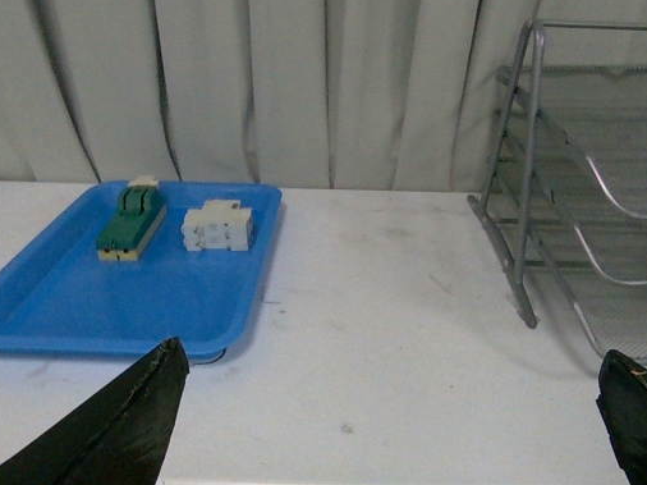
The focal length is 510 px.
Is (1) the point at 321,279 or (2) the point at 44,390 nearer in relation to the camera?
(2) the point at 44,390

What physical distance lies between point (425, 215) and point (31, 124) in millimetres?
541

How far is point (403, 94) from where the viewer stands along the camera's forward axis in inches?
25.65

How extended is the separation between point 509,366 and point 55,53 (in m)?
0.64

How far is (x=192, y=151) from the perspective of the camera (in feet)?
2.31

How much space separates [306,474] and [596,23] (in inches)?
22.49

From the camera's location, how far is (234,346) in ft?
1.55

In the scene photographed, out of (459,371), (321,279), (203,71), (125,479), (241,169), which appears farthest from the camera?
(241,169)

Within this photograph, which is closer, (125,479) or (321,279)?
(125,479)

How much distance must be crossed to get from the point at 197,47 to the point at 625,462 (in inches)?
24.93

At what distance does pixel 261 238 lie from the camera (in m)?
0.59

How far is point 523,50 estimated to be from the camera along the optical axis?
514 millimetres

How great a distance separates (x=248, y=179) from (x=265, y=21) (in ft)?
0.72

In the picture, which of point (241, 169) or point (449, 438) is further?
point (241, 169)

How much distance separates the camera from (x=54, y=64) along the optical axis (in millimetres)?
651

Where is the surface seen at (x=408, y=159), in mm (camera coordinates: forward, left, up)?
(697, -117, 114)

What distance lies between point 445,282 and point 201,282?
0.27 meters

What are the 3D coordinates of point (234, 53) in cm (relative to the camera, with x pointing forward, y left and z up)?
(62.0, 10.8, 23.0)

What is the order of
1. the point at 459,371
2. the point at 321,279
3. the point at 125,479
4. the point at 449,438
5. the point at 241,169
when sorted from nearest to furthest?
1. the point at 125,479
2. the point at 449,438
3. the point at 459,371
4. the point at 321,279
5. the point at 241,169

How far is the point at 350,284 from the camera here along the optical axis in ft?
1.82

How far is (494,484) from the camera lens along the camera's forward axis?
1.169 ft

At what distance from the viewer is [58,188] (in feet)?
2.47

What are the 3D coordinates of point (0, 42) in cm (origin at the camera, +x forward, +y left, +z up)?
(62.2, 39.1, 24.2)
